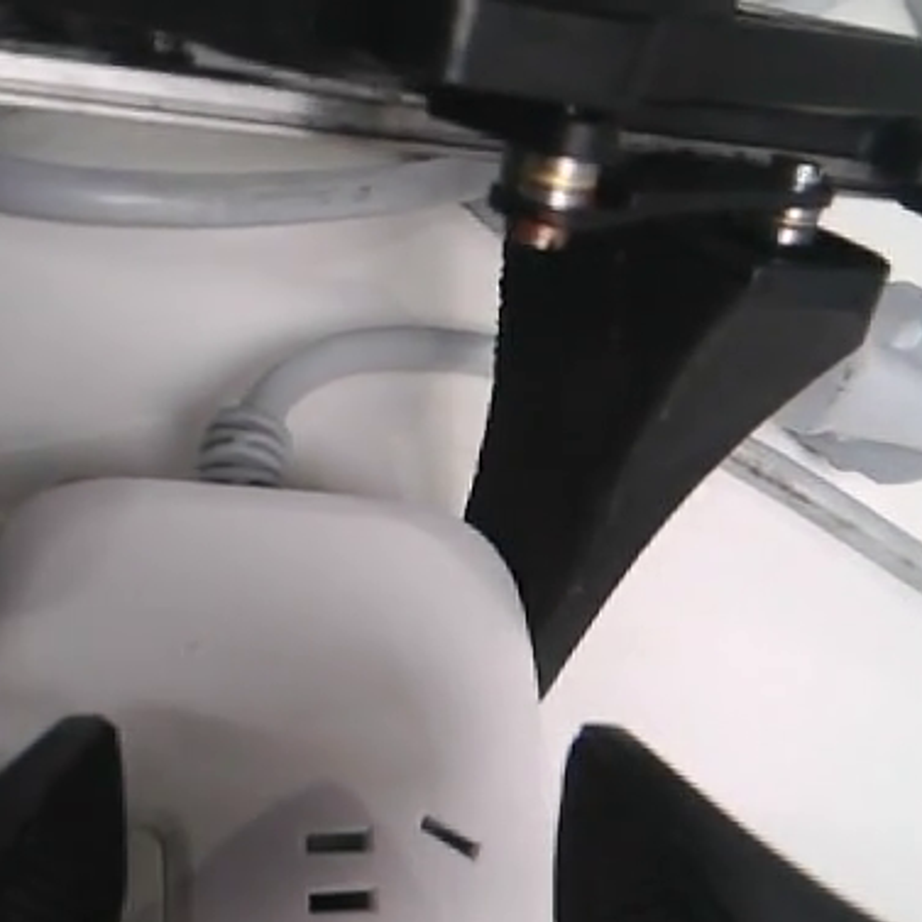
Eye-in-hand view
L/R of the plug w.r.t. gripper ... right
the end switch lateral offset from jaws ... left 21 mm
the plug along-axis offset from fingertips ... 95 mm
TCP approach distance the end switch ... 6 mm
